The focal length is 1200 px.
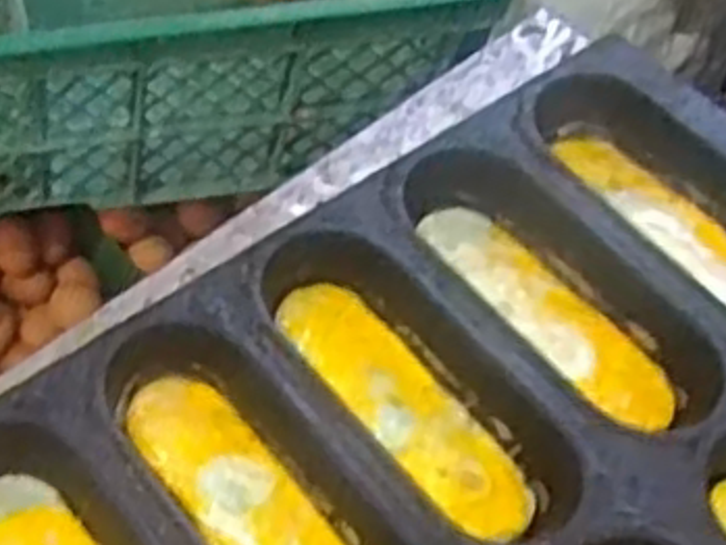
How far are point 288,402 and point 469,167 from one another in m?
0.178

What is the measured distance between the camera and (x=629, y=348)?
25.83 inches

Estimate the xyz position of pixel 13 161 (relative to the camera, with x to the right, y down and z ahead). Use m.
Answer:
(-0.246, -0.080, 0.825)

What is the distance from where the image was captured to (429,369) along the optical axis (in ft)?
2.056

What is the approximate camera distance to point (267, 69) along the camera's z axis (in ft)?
2.699

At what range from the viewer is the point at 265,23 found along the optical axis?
2.556ft

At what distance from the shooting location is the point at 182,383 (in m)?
0.606

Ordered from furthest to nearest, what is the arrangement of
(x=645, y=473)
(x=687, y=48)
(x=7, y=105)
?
(x=687, y=48), (x=7, y=105), (x=645, y=473)

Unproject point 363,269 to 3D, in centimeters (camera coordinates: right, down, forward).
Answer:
(-0.2, -0.2, 63.5)

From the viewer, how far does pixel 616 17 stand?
0.988 metres

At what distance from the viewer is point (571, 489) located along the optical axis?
58.7cm

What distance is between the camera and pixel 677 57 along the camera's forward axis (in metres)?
1.035

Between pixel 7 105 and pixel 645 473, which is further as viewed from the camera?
pixel 7 105

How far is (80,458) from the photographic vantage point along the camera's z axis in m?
0.541

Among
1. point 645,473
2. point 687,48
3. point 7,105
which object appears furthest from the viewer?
point 687,48

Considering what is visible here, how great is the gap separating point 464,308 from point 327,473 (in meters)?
0.112

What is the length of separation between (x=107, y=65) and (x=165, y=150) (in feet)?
0.347

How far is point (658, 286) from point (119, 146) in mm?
385

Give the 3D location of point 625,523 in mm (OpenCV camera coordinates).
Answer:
(110, 110, 570)

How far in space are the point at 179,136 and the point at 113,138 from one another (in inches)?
1.97

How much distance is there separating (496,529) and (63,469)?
203mm
